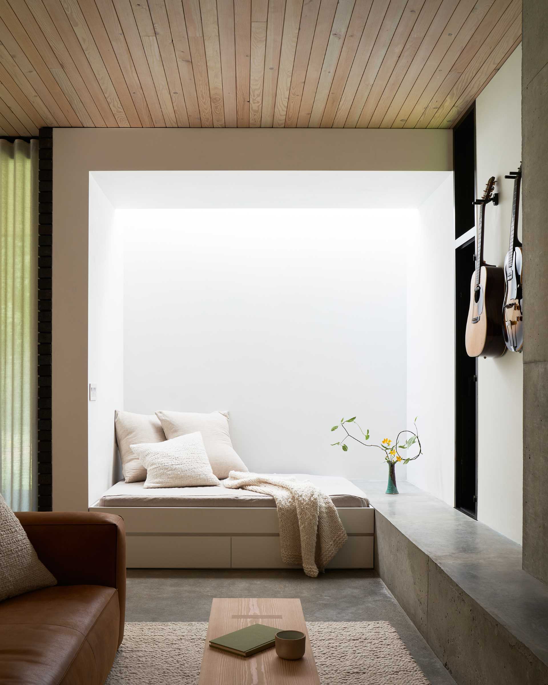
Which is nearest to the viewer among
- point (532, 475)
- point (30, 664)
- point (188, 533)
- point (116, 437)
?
point (30, 664)

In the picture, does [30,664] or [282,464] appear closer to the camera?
[30,664]

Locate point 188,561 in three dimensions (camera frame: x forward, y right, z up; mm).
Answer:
(3885, -556, -1423)

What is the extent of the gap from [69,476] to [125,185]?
206 cm

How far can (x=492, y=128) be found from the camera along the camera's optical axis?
3.38 meters

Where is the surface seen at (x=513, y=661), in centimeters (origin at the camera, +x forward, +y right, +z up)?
(187, 75, -99)

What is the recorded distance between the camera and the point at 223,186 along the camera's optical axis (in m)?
4.31

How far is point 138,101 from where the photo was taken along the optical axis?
3.64 metres

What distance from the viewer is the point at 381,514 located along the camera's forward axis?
3.74 m

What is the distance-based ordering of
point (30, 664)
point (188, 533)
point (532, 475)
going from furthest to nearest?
point (188, 533)
point (532, 475)
point (30, 664)

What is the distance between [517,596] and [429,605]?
1.98 ft

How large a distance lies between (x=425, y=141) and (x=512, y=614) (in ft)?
9.98

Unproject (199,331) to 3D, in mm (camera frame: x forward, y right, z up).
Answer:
(5059, -628, 93)

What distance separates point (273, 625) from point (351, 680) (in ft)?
1.76

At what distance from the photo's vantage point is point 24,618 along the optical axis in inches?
77.1

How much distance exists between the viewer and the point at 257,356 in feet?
16.6

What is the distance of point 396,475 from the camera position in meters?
5.04

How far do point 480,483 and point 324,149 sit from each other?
2.35 meters

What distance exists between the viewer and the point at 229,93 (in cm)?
354

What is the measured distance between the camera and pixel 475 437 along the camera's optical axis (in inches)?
154

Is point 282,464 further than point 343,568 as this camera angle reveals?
Yes

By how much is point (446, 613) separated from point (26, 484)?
2822 millimetres

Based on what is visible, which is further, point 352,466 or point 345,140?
point 352,466
